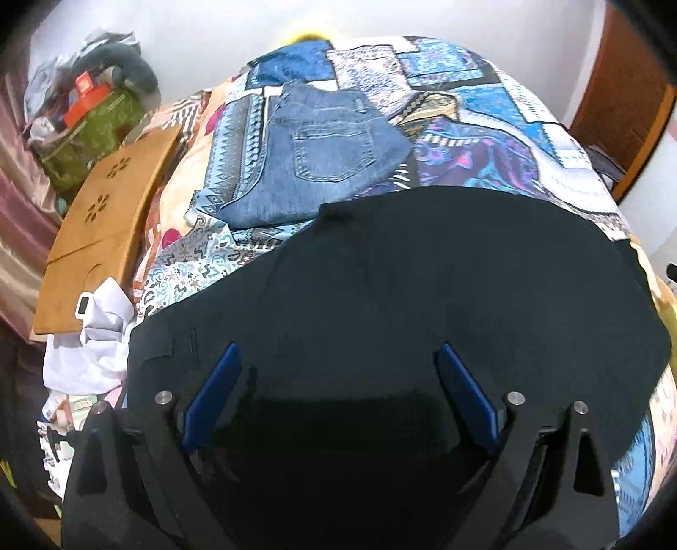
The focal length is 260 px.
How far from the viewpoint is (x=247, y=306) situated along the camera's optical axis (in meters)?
0.172

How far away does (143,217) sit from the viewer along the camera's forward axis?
1.147 feet

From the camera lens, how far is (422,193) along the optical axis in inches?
7.23

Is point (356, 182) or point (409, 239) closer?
point (409, 239)

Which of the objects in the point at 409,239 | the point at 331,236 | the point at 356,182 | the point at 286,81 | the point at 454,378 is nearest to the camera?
the point at 454,378

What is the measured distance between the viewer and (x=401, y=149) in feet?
0.919

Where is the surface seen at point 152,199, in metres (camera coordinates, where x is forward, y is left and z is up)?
(0.380, 0.350, 0.137)

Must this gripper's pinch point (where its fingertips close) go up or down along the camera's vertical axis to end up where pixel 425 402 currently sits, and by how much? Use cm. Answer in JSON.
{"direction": "down", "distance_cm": 2.6}

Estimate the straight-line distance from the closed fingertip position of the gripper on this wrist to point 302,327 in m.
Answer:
0.030

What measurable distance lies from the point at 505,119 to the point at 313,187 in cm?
31.5

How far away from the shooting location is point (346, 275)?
163 mm

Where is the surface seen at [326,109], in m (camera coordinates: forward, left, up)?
(0.385, 0.023, 0.282)

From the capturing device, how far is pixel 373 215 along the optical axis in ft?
0.600

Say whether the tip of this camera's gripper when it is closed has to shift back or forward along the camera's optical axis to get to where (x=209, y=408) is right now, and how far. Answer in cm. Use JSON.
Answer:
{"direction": "back", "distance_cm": 5.4}

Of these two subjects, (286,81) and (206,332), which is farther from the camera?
(286,81)

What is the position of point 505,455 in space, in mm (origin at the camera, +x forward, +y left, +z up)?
(44, -42, -46)

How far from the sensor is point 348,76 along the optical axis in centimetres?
44.5

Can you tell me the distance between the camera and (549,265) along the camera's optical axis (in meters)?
0.130

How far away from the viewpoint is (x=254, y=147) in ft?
1.226

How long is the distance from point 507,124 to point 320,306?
0.371m

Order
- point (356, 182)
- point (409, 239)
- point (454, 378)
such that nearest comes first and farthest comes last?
point (454, 378), point (409, 239), point (356, 182)

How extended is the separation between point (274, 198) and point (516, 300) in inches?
10.62

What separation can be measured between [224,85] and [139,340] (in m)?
0.701

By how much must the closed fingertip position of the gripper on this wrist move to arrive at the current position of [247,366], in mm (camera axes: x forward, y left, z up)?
(13, 55, -22)

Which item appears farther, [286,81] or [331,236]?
[286,81]

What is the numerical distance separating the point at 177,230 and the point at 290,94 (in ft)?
1.027

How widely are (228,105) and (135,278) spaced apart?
36.7cm
